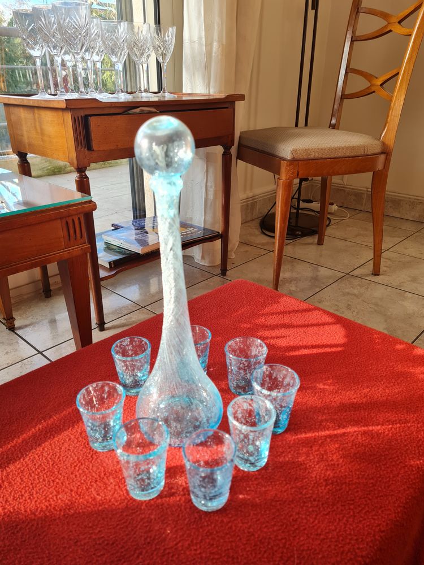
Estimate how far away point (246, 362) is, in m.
0.511
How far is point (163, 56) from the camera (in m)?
1.134
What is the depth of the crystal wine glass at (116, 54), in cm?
110.3
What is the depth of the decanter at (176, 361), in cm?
41.3
